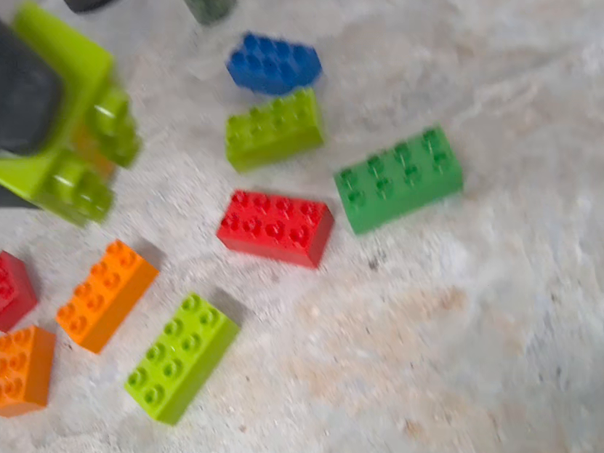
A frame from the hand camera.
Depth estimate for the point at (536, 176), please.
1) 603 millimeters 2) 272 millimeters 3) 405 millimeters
2)

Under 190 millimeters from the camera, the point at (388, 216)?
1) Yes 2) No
2)

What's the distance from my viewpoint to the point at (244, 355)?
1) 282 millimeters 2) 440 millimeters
1)

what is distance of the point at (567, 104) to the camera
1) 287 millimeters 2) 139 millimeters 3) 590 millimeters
1)

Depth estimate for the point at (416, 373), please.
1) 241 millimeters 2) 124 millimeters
1)

